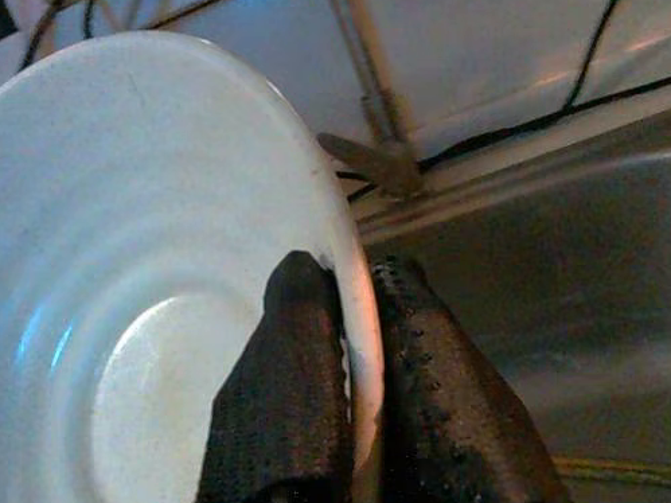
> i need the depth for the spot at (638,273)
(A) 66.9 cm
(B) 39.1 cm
(B)
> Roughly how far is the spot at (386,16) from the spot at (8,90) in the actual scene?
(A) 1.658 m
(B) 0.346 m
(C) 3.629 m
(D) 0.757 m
(B)
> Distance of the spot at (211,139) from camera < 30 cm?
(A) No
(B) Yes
(B)
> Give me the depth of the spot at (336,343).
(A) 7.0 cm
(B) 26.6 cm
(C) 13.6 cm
(A)
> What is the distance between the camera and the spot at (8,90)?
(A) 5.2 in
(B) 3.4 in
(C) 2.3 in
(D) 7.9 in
(A)
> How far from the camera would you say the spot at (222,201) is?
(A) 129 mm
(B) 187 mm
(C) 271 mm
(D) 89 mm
(A)
